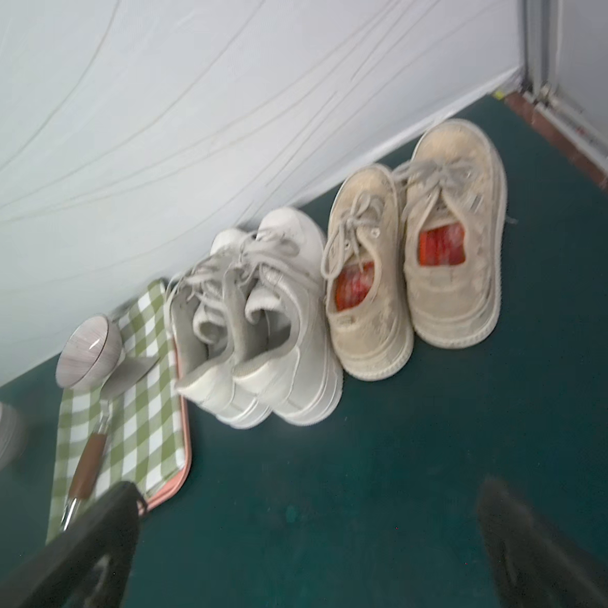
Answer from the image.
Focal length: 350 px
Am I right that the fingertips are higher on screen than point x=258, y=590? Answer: yes
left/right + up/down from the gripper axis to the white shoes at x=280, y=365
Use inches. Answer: 0.6 inches left, 3.5 inches down
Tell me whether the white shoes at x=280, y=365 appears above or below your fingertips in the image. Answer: above
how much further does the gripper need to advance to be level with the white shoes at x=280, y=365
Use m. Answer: 0.183 meters
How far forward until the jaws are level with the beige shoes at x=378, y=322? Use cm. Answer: 21.0 centimeters
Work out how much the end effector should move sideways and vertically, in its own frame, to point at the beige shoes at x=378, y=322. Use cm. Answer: 6.9 centimeters right, 6.3 centimeters down
